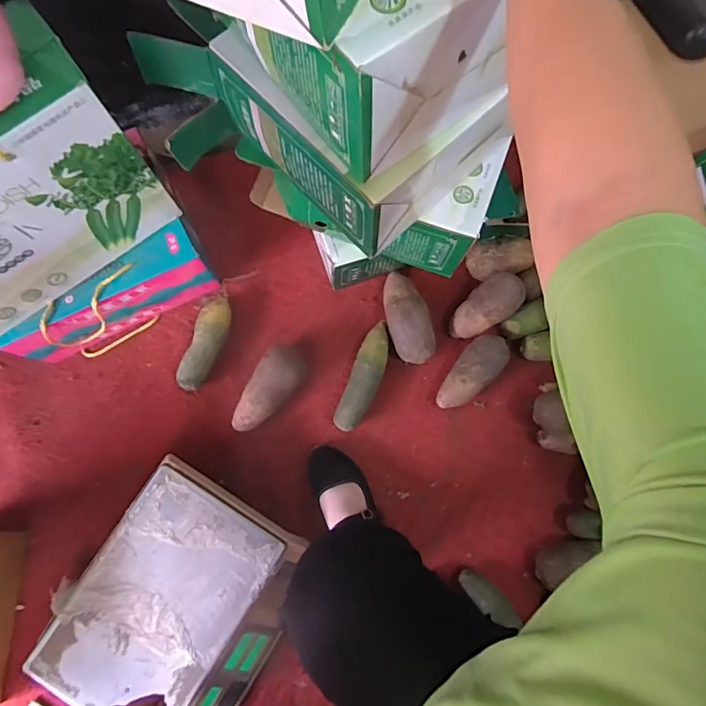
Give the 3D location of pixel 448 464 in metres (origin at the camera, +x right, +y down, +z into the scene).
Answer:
(0.173, 0.202, 0.806)

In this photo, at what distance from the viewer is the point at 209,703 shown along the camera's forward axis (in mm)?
678

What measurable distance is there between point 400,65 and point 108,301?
0.58 m

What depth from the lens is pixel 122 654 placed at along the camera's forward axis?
0.65 m

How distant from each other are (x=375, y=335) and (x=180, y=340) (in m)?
0.36

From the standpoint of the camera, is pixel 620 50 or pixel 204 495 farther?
pixel 204 495

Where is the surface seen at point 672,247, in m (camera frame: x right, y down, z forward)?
(0.145, -0.048, 0.202)

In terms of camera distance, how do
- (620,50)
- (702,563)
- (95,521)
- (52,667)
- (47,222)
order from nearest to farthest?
1. (702,563)
2. (620,50)
3. (47,222)
4. (52,667)
5. (95,521)

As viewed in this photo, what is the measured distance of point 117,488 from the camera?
824mm

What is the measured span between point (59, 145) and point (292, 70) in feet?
0.98

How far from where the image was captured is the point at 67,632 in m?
0.65

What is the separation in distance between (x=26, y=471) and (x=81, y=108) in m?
0.64

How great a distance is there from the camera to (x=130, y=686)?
0.64 meters

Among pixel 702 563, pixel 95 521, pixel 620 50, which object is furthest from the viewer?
pixel 95 521

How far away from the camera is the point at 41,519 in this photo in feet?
2.57

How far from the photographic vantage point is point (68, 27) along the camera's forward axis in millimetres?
650

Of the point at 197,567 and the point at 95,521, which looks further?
the point at 95,521

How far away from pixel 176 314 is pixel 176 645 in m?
0.55

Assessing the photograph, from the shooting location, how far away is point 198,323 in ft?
2.60

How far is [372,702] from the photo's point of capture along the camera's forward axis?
1.203 feet

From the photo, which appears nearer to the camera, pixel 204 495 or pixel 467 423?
pixel 204 495

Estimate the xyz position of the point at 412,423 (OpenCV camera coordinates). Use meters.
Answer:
(0.111, 0.131, 0.830)

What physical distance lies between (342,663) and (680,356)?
35.1cm
